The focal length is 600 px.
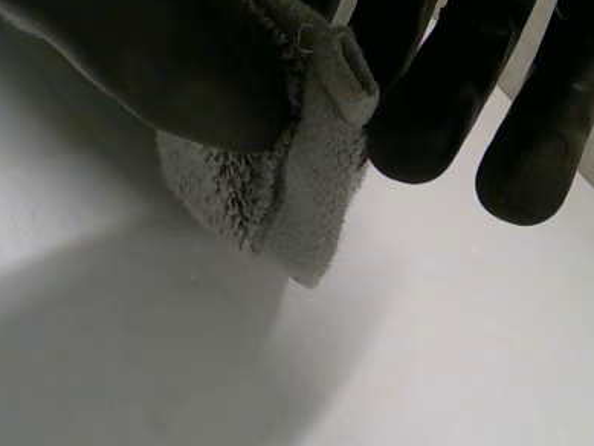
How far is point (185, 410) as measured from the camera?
0.18 m

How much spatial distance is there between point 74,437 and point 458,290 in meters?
0.21

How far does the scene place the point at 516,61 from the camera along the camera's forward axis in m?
0.65

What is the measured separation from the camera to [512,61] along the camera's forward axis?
2.131 ft

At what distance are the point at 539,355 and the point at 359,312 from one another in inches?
5.24

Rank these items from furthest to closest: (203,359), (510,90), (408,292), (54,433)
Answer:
1. (510,90)
2. (408,292)
3. (203,359)
4. (54,433)

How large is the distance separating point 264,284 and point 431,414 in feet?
0.28

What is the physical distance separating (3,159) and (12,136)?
0.01 meters

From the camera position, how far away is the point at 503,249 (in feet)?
1.25

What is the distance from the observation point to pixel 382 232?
0.30m

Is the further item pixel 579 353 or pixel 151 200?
pixel 579 353

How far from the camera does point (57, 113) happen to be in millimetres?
218

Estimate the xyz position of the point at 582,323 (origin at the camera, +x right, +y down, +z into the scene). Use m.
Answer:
(0.190, 0.067, 0.389)

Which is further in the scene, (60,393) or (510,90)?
(510,90)

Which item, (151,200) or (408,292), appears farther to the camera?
(408,292)

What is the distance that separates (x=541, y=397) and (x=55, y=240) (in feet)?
0.79

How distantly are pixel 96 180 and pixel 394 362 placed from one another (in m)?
0.14

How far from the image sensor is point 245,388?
196 millimetres

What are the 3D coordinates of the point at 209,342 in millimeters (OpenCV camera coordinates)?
(-28, 39, 199)

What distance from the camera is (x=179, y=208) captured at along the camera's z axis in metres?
0.23

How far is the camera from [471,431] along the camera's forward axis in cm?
24.9

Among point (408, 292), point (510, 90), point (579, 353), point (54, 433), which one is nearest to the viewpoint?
point (54, 433)

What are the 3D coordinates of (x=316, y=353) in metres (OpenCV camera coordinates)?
(0.008, 0.049, 0.224)
